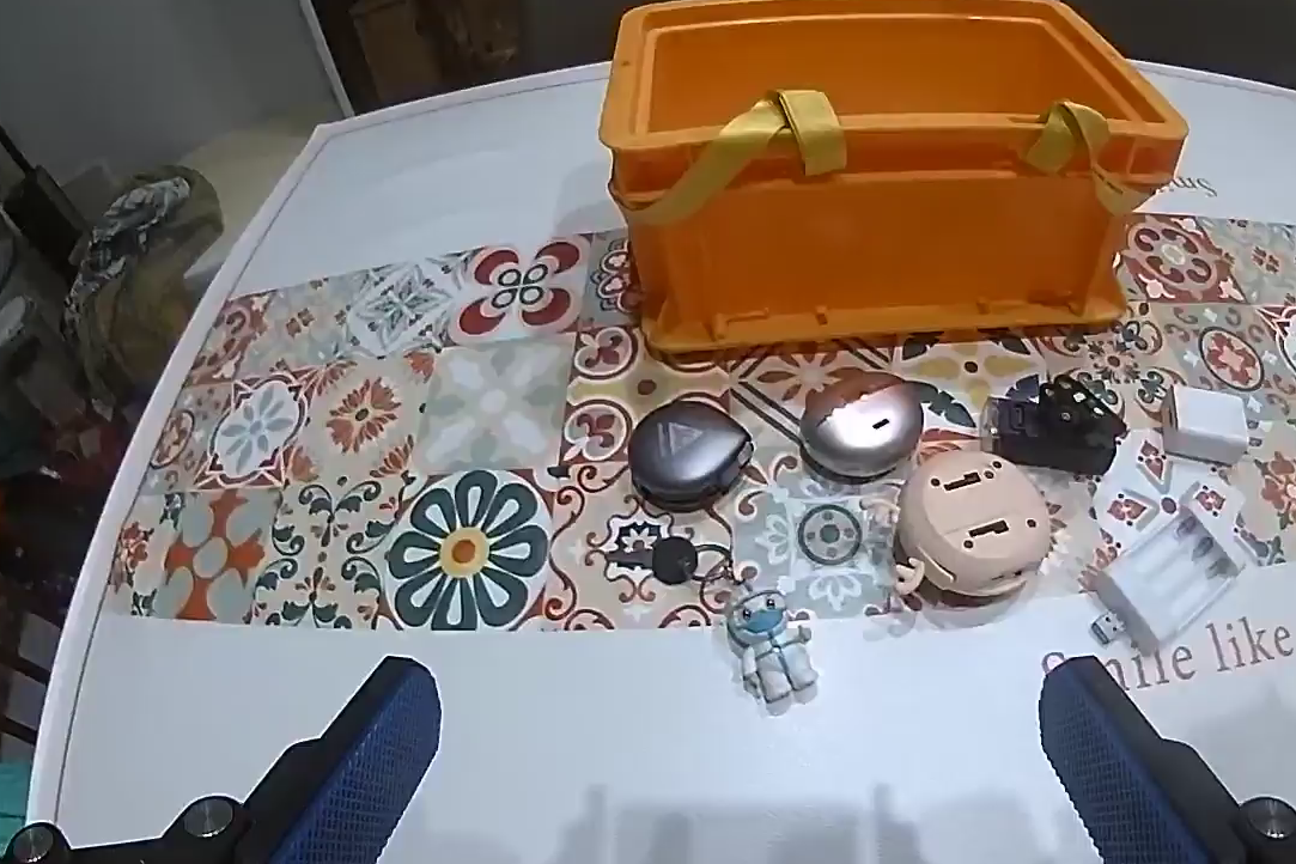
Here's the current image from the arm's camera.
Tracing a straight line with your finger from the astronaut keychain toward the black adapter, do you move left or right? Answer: Right.
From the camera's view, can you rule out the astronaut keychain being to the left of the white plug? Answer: No.
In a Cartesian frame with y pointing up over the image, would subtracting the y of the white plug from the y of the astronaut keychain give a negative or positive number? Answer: Negative.
